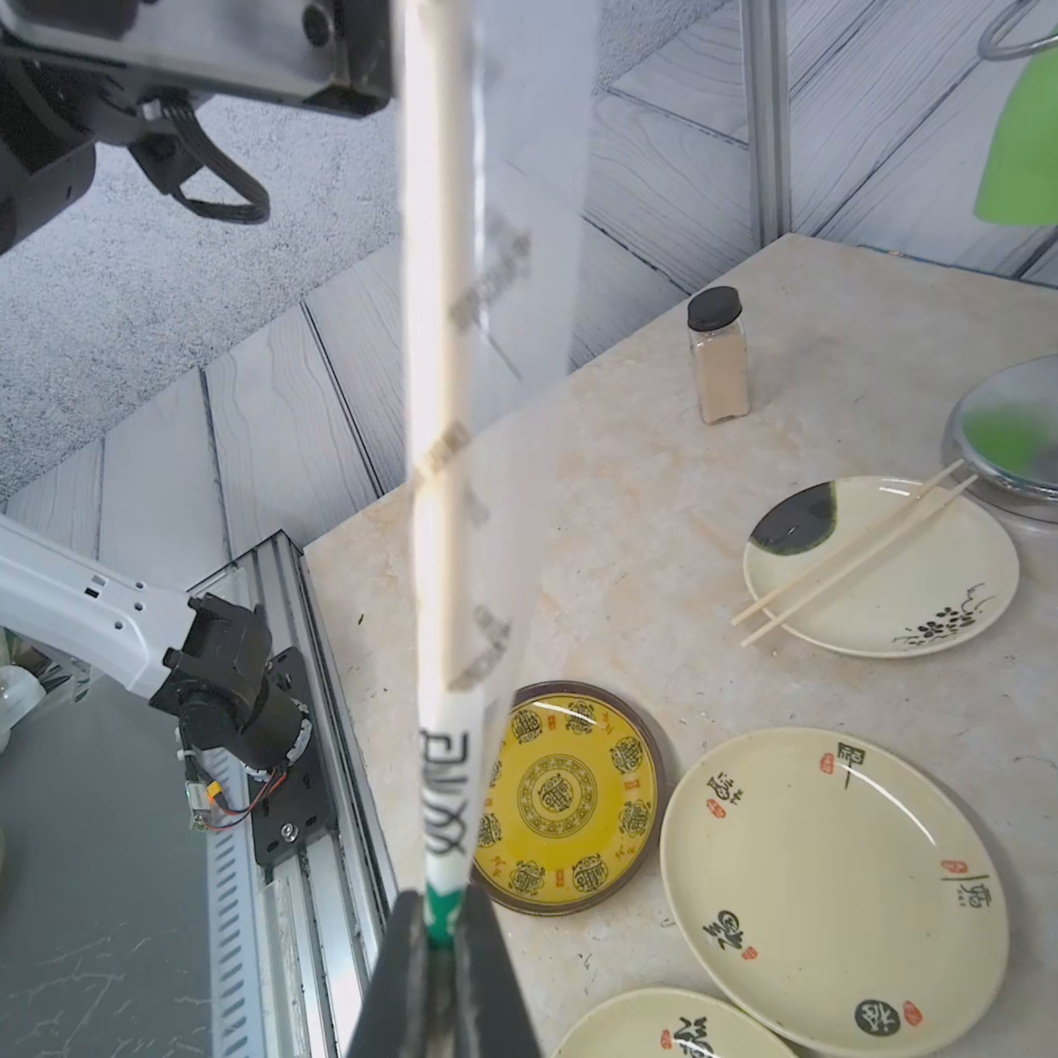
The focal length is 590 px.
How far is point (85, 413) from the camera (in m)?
0.605
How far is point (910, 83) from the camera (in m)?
0.546
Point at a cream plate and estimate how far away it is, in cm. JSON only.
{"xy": [830, 879], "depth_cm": 31.4}
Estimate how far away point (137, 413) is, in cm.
62.3
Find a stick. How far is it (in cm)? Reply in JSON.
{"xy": [882, 523], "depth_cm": 42.2}
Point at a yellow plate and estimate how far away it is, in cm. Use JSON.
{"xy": [571, 817], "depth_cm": 38.6}
